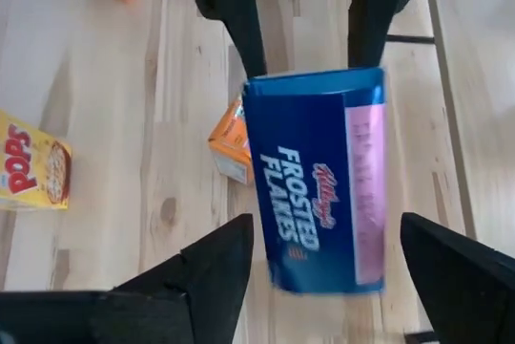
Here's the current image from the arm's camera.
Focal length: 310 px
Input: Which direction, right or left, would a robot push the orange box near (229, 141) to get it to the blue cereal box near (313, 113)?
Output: right
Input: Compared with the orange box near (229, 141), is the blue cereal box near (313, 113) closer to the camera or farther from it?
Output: closer
